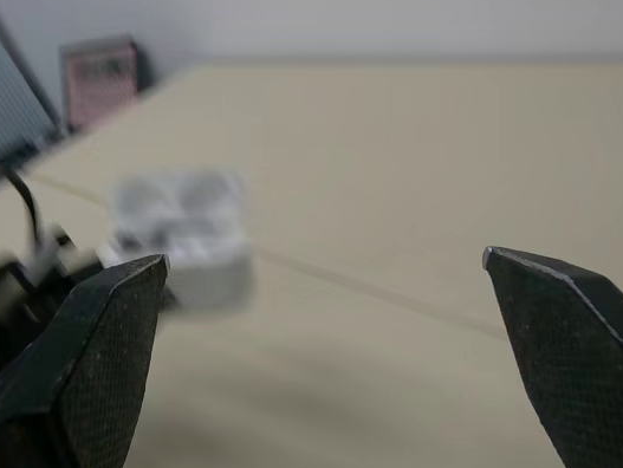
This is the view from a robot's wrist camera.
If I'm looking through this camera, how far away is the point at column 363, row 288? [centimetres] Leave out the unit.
34.7
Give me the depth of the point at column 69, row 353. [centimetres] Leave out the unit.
6.1
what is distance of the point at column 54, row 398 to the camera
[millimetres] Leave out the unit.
56
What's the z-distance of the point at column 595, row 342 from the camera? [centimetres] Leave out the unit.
6.9
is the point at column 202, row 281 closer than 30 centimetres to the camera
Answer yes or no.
Yes.
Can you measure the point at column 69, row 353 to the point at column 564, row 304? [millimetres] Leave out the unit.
75
